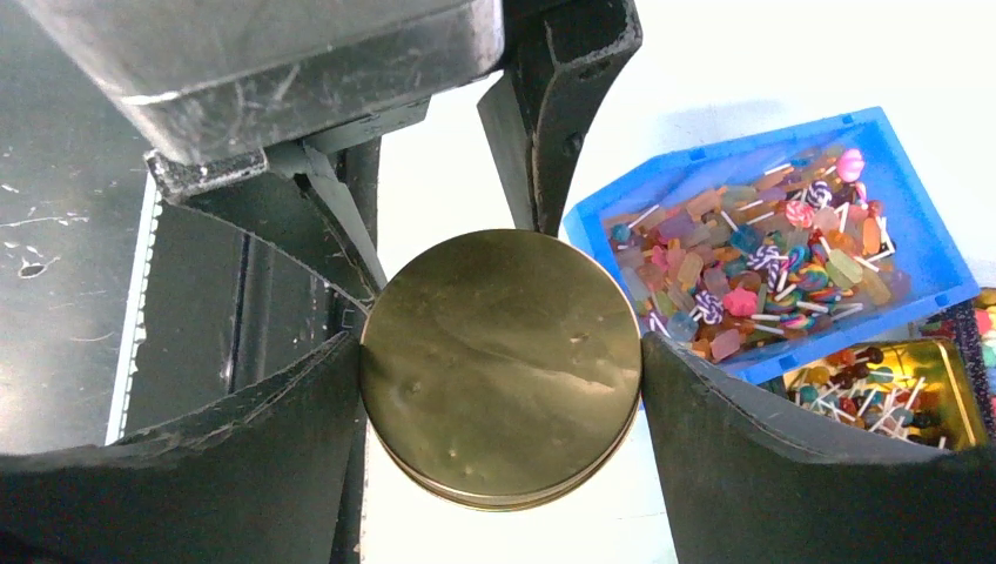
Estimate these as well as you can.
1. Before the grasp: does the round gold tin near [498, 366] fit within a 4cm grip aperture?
no
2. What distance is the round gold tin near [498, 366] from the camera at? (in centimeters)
14.1
